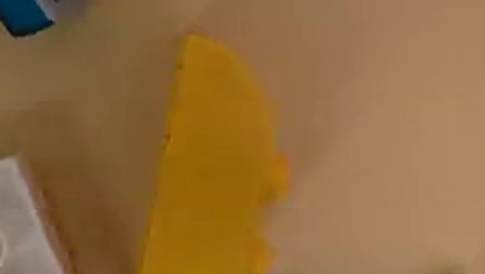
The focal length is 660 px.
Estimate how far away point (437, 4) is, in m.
0.149
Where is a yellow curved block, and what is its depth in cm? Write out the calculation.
Position in the image: (222, 167)
Edges: (157, 197), (261, 216)
Span in the image = √((261 − 157)² + (216 − 197)²) = 106 px
Physical span ≈ 2.1 cm
Depth = focal length × physical span / span in the image = 660 × 2.1 / 106 = 13.1 cm
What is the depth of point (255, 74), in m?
0.150
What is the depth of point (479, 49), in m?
0.151
